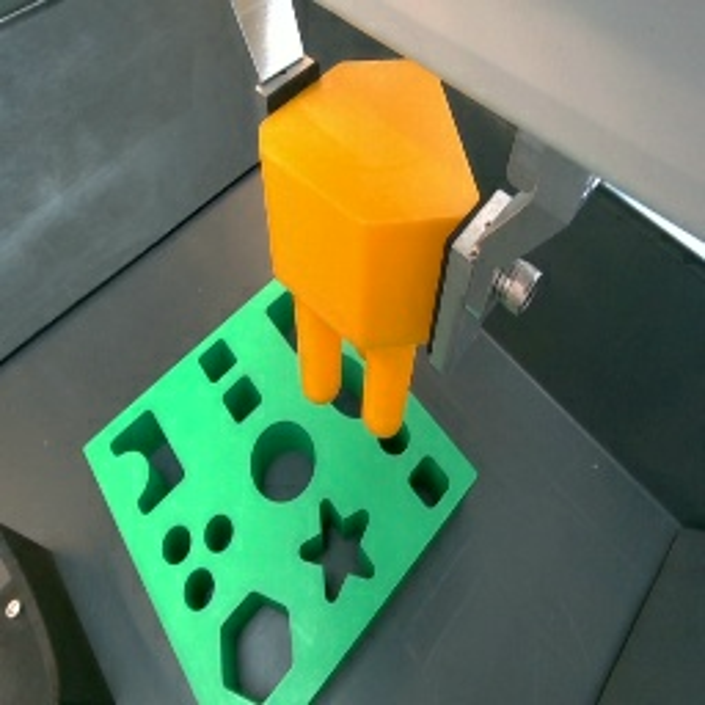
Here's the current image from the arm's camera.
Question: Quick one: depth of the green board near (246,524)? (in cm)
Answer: Approximately 32.9 cm.

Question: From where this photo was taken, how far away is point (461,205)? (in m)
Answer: 0.115 m or so.

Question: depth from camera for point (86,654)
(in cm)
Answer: Somewhere near 32.8 cm.

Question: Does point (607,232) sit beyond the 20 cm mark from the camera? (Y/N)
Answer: Y

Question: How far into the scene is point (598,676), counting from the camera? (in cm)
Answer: It's 33.1 cm away.

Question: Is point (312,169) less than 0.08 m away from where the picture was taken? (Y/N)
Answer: N

